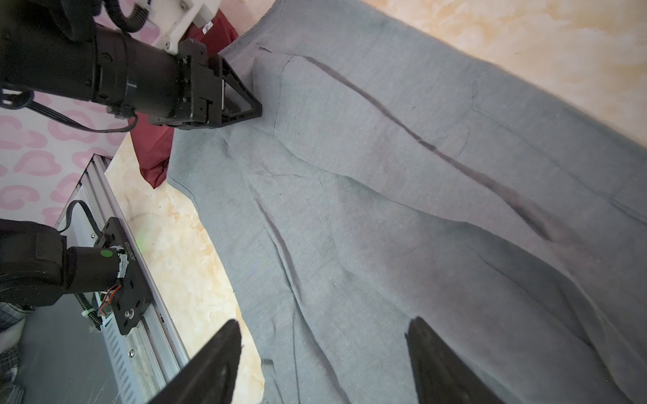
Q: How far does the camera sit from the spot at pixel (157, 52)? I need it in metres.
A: 0.199 m
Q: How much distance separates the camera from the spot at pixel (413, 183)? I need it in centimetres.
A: 19.9 cm
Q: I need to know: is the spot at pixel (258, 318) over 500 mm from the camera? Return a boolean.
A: false
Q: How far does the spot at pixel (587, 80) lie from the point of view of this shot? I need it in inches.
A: 6.6 in
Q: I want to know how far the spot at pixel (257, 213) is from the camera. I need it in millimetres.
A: 275 mm
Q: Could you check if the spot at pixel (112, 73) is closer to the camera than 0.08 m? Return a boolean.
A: false
